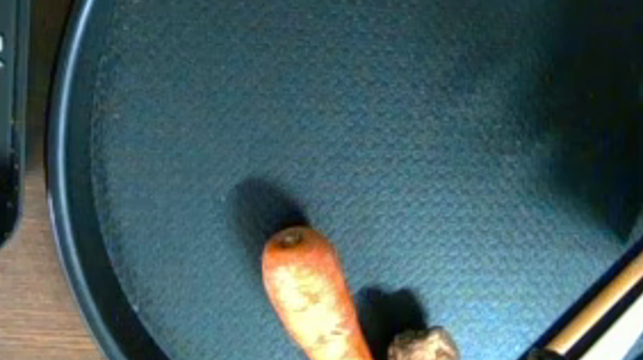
the surface at column 19, row 165 depth estimate	10 inches
Euclidean the surface at column 19, row 165–the surface at column 363, row 222	6 inches
depth at the surface at column 363, row 222	13 inches
sensor-to-surface at column 575, row 121 distance	13 inches
the surface at column 265, row 240 distance from lens	13 inches
